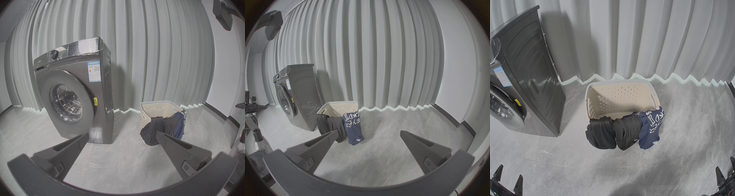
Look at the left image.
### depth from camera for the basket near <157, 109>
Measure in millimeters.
Close to 737 millimeters.

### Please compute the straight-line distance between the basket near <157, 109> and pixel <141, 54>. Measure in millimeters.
My estimate is 687 millimeters.

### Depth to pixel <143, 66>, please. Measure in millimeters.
Around 844 millimeters.

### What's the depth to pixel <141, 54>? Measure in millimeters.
Looks like 799 millimeters.

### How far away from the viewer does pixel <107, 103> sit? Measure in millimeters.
The camera is 497 millimeters from pixel <107, 103>.

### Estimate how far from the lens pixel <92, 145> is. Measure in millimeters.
Estimated at 600 millimeters.

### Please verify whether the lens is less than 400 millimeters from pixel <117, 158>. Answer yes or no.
No

